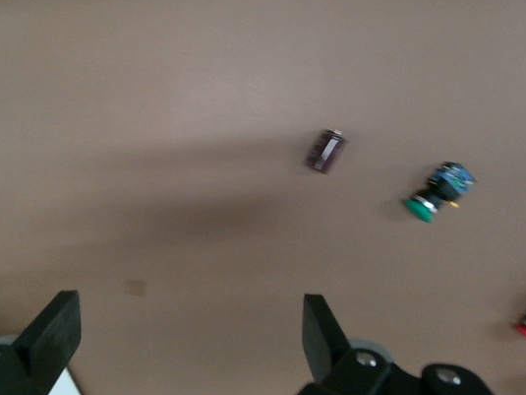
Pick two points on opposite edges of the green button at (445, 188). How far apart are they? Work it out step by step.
Physical size ≈ 8.2 cm
Endpoints: (416, 217), (465, 170)
Size in the image = √((465 − 416)² + (217 − 170)²) = 68 px
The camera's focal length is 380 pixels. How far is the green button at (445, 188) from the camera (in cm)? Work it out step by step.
Distance from the camera = focal length × physical size / size in the image = 380 × 8.2 / 68 = 45.8 cm
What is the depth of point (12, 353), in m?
0.111
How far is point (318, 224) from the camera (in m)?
0.508
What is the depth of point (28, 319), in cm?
54.7
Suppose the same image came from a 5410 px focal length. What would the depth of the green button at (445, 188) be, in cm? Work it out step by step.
Distance from the camera = focal length × physical size / size in the image = 5410 × 8.2 / 68 = 652.4 cm
